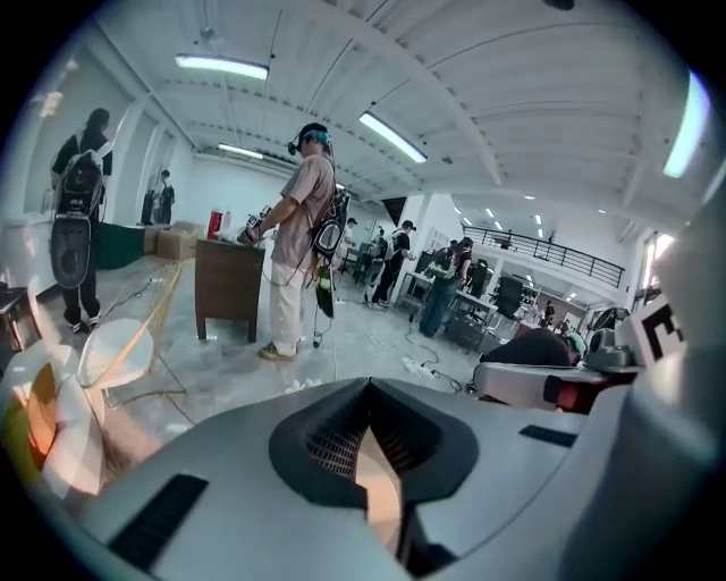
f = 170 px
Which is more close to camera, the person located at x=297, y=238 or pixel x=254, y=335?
The person located at x=297, y=238 is closer to the camera.
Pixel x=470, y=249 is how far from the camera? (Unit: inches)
Around 84.0 in.
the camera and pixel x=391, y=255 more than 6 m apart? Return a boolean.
False
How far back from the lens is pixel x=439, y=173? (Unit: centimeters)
The depth is 271.7 cm.
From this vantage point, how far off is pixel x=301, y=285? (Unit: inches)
Around 41.1 in.
